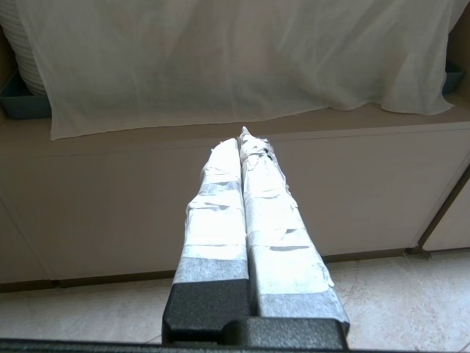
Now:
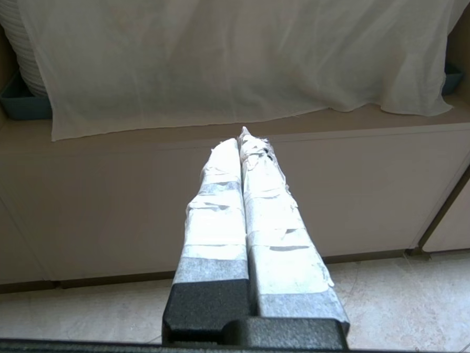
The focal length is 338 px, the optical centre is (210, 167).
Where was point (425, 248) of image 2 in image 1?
[425, 247]
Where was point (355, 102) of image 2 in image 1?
[355, 101]
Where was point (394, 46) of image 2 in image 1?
[394, 44]
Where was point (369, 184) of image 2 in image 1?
[369, 184]
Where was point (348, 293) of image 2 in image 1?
[348, 292]
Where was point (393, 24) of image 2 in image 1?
[394, 23]
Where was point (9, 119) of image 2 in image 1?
[8, 118]
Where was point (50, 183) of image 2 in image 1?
[49, 182]
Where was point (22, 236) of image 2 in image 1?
[22, 235]
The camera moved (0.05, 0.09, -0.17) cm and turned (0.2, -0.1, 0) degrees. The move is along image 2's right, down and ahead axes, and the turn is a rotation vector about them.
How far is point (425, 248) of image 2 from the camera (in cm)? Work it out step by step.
In image 1: (425, 247)
Lens distortion: small
Corrected for the turn = (425, 247) rotated by (-0.2, 0.1, 0) degrees = (426, 248)
Shift in x = 426 − 425 = 1 px, too small to triangulate
Depth by eye ≈ 76.9 cm
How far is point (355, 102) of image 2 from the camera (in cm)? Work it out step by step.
In image 1: (355, 101)
Lens distortion: small
Corrected for the turn = (355, 101) rotated by (-0.2, 0.1, 0) degrees = (356, 102)
Shift in x = 356 − 355 = 1 px, too small to triangulate
Depth by eye ≈ 58.2 cm
